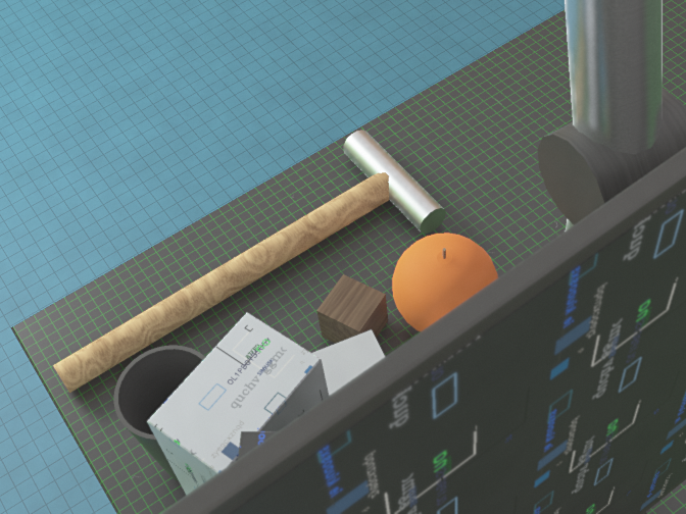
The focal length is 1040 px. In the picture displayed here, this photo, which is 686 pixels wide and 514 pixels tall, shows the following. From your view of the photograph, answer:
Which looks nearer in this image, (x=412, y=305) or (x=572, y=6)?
(x=572, y=6)

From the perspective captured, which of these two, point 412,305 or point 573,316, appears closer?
point 573,316

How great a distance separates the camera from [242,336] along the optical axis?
63.8 centimetres

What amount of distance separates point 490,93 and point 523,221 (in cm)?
14.8

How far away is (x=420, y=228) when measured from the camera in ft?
2.775

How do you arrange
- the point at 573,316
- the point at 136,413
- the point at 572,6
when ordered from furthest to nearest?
the point at 136,413
the point at 572,6
the point at 573,316

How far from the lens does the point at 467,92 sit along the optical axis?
94.8cm

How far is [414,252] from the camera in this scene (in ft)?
2.516

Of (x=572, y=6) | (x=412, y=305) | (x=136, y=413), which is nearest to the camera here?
(x=572, y=6)

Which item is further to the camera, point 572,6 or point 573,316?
point 572,6

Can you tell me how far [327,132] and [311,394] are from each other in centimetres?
115.2

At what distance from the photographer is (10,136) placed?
5.953 feet

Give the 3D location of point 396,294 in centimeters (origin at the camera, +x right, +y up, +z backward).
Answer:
(4.0, -2.8, -77.2)

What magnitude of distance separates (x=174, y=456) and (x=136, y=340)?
0.609ft

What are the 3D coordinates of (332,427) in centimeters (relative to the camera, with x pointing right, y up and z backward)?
(-0.3, -4.7, -28.8)

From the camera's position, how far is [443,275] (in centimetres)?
74.8

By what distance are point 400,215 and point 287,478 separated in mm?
593

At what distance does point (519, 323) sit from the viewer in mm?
321

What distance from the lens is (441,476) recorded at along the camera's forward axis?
368 mm

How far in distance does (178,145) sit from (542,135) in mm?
972

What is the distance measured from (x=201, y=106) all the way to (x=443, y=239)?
3.679 ft

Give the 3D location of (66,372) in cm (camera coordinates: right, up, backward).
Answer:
(-21.0, -8.8, -78.3)

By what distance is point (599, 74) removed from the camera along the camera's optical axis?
0.597 m
